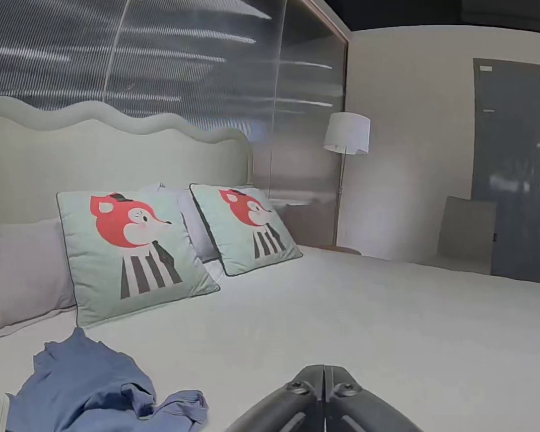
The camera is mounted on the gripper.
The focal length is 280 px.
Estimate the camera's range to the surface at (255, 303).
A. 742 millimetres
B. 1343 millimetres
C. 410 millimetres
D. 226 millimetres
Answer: A
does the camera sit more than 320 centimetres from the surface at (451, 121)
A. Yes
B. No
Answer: B
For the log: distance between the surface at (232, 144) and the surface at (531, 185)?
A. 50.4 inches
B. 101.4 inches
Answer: B
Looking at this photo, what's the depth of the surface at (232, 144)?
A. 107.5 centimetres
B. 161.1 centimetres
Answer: B
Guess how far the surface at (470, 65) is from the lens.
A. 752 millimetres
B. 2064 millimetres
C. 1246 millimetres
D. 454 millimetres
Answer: B
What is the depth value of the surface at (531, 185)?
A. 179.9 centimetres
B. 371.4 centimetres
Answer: A
